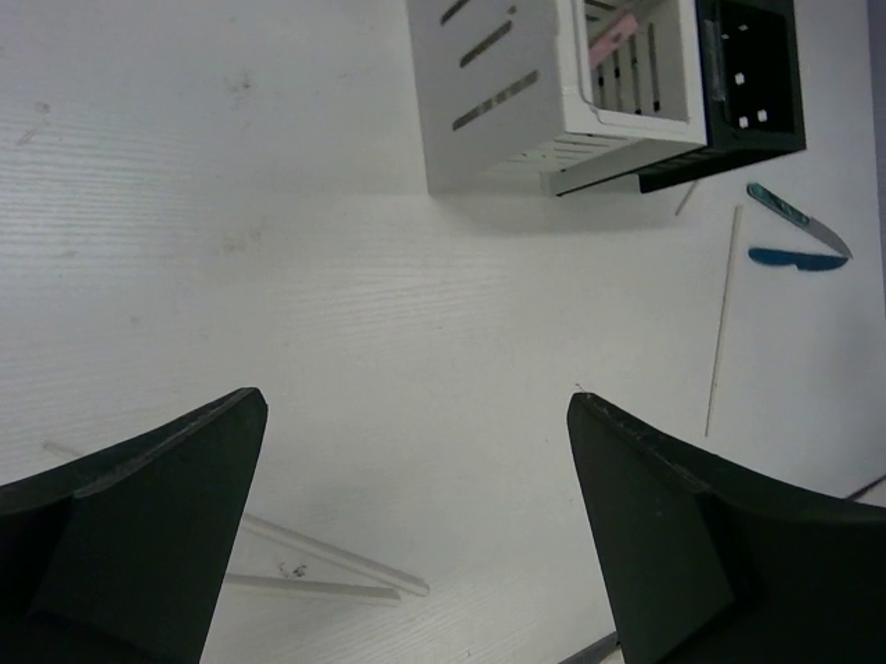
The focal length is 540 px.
measured depth of the white container near x=512, y=97 ... 11 in.
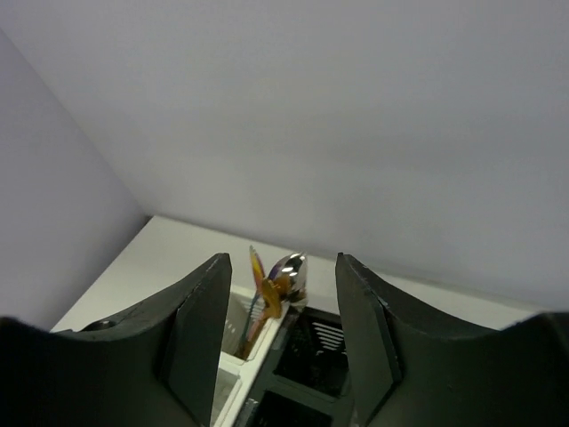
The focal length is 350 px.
measured depth of the black container near x=300, y=387 ... 14 in.
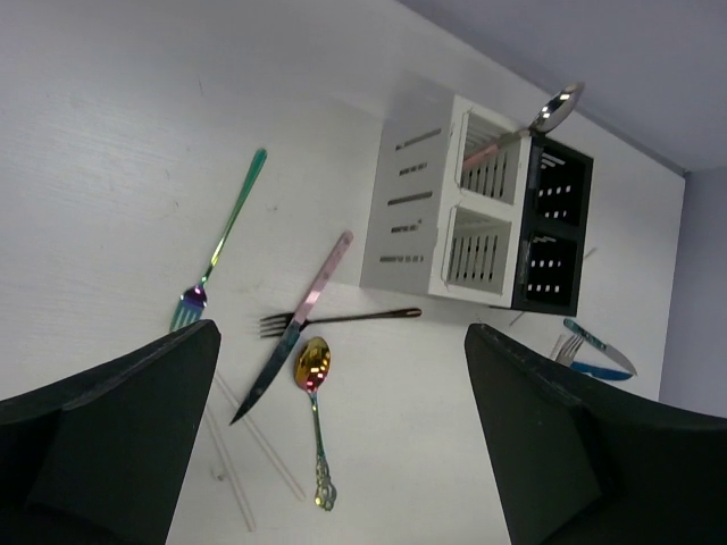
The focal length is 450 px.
measured depth of the silver spoon near x=561, y=105 ... 17 in.
